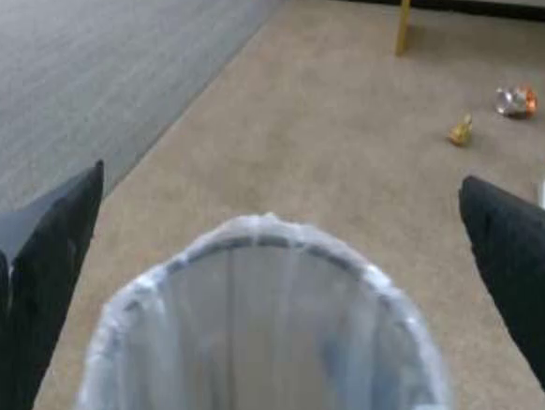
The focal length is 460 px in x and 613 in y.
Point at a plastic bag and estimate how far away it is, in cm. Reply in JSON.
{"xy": [264, 359], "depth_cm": 43.6}
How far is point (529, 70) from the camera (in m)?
1.507
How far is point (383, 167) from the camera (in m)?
1.054
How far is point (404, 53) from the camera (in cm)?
163.7
